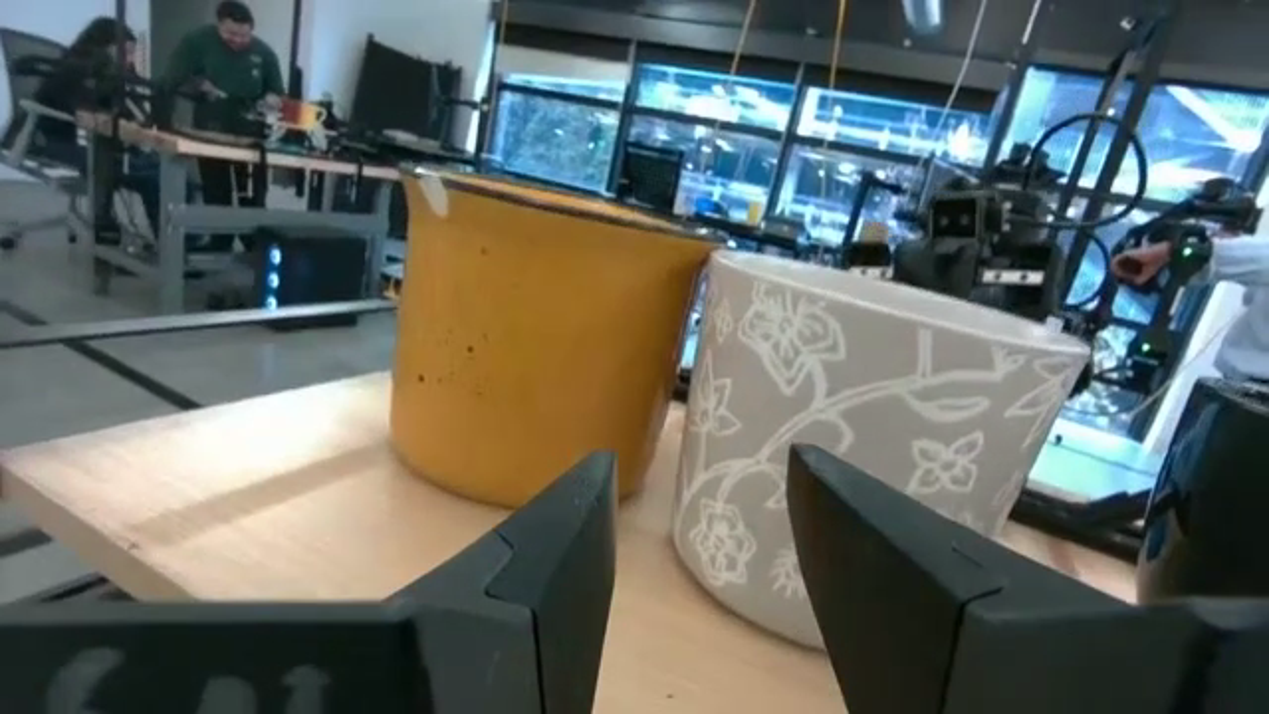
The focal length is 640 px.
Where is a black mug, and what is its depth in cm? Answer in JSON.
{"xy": [1204, 546], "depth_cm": 16.7}
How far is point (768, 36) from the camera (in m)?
4.46
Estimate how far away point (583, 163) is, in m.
4.91
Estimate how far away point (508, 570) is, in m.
0.06
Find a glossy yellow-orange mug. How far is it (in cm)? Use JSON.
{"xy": [548, 286], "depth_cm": 18.4}
